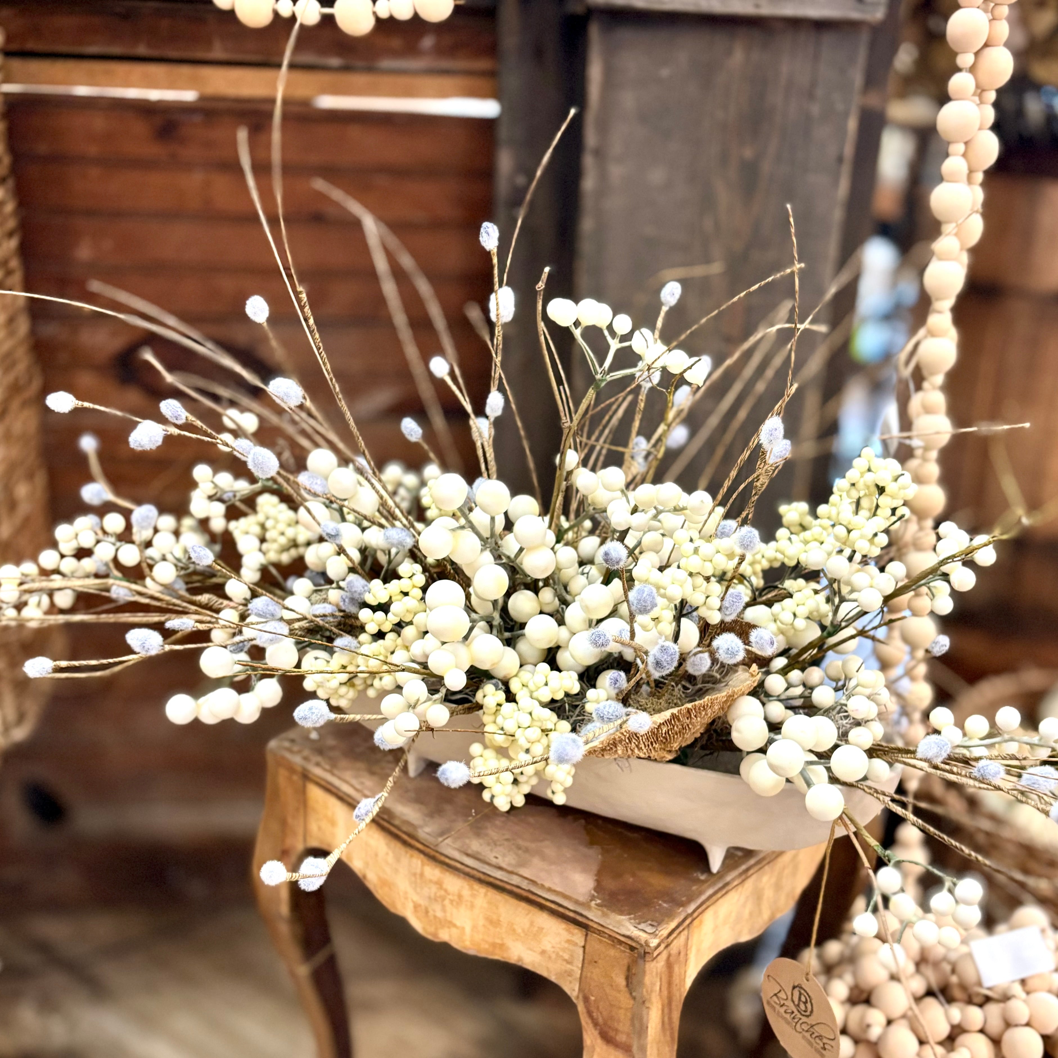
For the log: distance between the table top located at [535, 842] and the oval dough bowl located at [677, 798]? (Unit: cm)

The distance is about 11.4 cm.

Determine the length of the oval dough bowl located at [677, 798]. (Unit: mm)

I make the oval dough bowl located at [677, 798] about 342 mm.

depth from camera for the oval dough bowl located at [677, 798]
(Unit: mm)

It's 932 mm away.

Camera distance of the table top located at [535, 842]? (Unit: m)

Roughly 0.983 m from the viewpoint.

